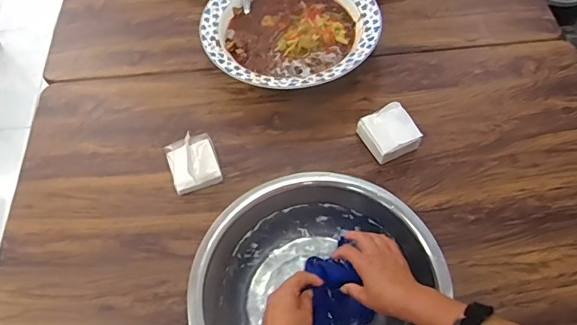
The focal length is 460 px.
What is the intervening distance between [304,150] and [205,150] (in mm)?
192

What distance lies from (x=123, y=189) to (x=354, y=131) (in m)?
0.464

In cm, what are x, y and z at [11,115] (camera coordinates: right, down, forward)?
(-120.1, -20.4, 199.5)

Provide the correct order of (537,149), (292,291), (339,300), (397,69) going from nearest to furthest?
1. (292,291)
2. (339,300)
3. (537,149)
4. (397,69)

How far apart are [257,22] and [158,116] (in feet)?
1.004

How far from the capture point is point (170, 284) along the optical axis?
78.3 cm

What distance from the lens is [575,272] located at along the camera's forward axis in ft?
2.480

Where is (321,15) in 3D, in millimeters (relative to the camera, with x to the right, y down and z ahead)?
(74, -325, 1021)

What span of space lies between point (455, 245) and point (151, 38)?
80.4cm

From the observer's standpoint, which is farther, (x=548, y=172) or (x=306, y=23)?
(x=306, y=23)

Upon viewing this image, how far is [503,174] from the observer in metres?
0.863

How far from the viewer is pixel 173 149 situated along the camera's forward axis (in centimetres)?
87.9

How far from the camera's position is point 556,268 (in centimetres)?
76.1

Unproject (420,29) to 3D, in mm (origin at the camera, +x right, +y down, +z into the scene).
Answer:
(307, -308, 1070)

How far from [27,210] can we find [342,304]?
23.97 inches

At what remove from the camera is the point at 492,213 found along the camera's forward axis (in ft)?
2.699

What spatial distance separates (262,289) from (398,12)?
741mm

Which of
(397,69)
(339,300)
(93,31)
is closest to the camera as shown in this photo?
(339,300)

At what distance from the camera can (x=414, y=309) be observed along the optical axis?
0.565 m

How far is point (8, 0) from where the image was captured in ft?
7.570

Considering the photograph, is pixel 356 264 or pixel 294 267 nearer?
pixel 356 264

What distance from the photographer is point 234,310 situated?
2.327ft

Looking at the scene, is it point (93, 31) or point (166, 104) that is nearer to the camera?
point (166, 104)
